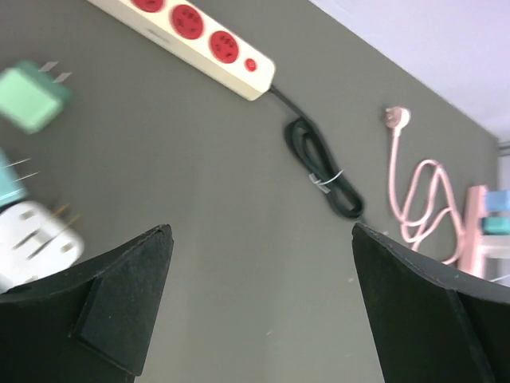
Q1. Fill the blank with left or right so the sentence is correct for the camera view: 'The gripper is not to the ___ of the green adapter at column 31, row 96.'
A1. Left

Q2. Measuring the gap starting at the white adapter at column 36, row 235 and ending at the gripper, which direction would the ruler point, from the camera's view, left or right?
A2. Right

Q3. If your eyes travel down the frame, which of the green adapter at column 31, row 96 or the white adapter at column 36, row 235 is the final one they meet?
A3. The white adapter

Q4. Treating the picture as a map oriented with north at the top, which is further south: the green adapter at column 31, row 96 or the white adapter at column 36, row 235?
A4. The white adapter

